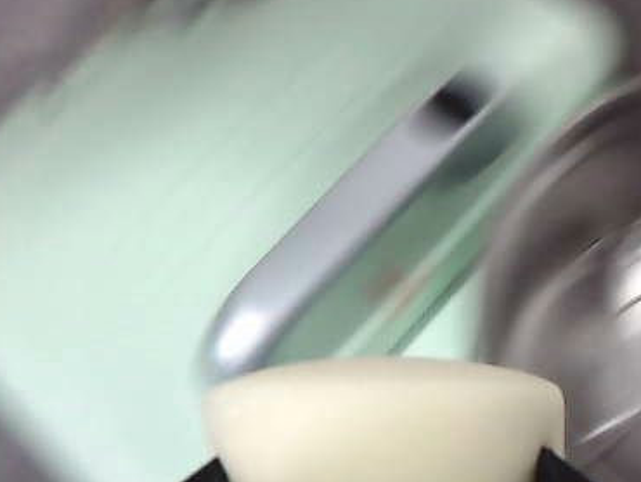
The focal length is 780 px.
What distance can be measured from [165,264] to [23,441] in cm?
13.5

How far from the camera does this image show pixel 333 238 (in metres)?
0.25

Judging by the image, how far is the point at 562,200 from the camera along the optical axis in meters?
0.24

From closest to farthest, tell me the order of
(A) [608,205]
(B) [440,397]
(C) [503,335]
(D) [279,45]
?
(B) [440,397]
(C) [503,335]
(A) [608,205]
(D) [279,45]

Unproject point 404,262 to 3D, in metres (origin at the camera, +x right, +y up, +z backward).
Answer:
(0.030, -0.008, -0.280)

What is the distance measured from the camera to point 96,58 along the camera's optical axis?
0.35 metres

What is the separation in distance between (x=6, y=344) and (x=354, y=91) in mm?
161

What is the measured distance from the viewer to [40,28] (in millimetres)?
469

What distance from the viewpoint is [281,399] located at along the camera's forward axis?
0.11m

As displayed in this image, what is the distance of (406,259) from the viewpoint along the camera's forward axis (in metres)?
0.28

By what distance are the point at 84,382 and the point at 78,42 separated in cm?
24.8

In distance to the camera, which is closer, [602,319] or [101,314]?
[602,319]

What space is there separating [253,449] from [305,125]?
0.710 feet

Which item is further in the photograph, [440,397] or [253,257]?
[253,257]

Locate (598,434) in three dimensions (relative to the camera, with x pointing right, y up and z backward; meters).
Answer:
(0.090, -0.063, -0.245)

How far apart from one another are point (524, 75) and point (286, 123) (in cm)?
9.5

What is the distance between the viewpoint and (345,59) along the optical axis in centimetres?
32.1

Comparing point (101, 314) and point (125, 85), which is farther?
point (125, 85)

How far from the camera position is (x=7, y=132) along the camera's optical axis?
33.7 centimetres

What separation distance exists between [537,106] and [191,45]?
0.479 ft

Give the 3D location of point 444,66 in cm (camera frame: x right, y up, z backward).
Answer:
(4.9, 6.9, -31.2)

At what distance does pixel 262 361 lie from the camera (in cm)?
24.6

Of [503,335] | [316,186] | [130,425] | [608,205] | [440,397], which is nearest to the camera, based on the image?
[440,397]
